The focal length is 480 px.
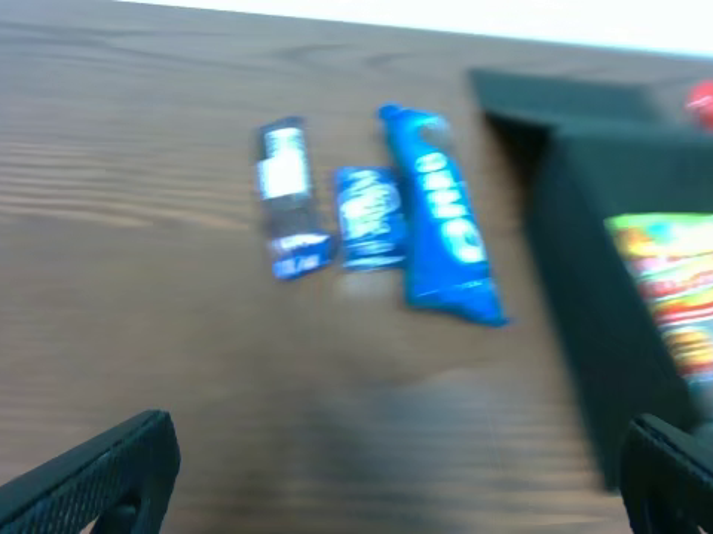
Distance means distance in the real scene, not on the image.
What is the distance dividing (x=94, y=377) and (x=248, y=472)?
9.0 cm

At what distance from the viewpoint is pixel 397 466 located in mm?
218

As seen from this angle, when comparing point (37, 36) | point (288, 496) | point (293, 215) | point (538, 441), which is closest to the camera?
point (288, 496)

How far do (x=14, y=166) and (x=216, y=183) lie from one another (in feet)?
0.436

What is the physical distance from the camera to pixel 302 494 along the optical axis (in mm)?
208

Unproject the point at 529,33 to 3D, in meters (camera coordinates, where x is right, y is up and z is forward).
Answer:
(0.209, 0.283, 0.565)

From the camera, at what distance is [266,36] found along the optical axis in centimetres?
50.7

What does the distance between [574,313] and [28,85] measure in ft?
1.471

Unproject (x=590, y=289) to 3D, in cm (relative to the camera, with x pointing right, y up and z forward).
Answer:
(12.1, -1.2, 24.0)

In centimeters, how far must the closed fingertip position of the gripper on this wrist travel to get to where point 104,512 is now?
4.9

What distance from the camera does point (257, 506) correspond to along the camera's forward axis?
0.670 ft

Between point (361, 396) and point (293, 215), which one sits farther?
point (293, 215)

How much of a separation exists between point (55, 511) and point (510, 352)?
232mm

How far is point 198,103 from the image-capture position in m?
0.410

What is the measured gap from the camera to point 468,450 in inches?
8.82

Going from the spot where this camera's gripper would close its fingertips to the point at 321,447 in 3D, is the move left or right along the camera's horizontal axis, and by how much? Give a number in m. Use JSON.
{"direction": "left", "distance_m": 0.022}

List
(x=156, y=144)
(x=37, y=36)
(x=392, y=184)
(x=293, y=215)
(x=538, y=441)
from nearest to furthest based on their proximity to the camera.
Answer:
1. (x=538, y=441)
2. (x=293, y=215)
3. (x=392, y=184)
4. (x=156, y=144)
5. (x=37, y=36)

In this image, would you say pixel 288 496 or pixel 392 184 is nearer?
pixel 288 496

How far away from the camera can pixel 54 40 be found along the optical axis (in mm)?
464

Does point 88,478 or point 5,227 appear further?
point 5,227

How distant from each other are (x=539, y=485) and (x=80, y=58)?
494 mm

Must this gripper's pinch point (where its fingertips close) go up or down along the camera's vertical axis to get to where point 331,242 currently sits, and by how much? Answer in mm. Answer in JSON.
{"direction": "up", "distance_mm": 48}

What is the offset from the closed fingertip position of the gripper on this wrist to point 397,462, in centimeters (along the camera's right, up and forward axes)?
(1.2, -5.5, 12.4)

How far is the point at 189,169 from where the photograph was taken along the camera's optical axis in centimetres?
35.0

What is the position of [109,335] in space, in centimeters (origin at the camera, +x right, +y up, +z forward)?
(-12.6, -3.5, 25.6)

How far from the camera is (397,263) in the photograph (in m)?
0.293

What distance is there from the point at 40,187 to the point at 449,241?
0.266 meters
